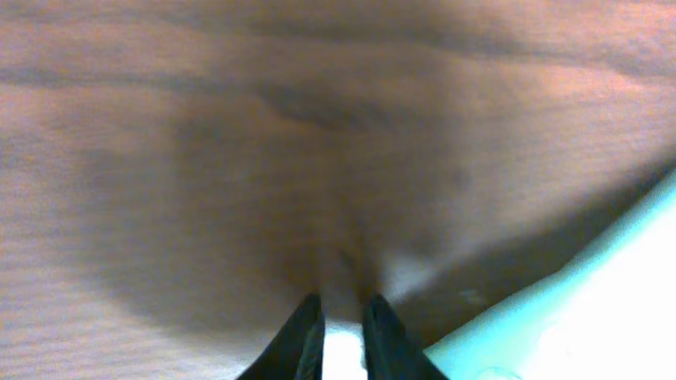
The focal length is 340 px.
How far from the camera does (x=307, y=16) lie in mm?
85

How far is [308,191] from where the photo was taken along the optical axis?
9.2cm

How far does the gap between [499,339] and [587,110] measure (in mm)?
69

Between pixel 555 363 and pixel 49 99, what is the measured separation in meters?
0.157

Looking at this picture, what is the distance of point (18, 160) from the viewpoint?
0.086 m

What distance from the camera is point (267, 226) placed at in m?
0.092

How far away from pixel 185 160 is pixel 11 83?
4.5 centimetres

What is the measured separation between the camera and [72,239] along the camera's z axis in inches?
3.54

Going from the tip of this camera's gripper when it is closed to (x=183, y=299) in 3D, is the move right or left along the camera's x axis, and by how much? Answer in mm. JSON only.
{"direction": "left", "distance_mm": 43}

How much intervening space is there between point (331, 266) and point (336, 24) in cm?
6.3

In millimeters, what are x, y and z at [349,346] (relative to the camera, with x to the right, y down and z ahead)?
(2, 45, 100)

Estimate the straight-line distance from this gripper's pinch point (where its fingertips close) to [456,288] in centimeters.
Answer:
3.5

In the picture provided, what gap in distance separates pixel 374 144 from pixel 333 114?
0.043ft

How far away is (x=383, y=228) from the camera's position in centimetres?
9.4

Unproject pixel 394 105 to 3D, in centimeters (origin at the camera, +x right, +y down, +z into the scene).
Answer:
(1.4, -2.2, 8.9)

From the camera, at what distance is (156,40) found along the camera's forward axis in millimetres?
83

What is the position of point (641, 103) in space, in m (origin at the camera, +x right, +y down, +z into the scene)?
(0.083, -0.024, 0.093)

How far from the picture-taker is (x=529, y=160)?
0.094 meters

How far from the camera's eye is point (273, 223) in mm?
92

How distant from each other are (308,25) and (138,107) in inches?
1.86

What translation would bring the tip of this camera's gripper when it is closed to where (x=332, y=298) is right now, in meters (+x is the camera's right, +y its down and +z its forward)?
(-0.001, -0.003, 0.002)
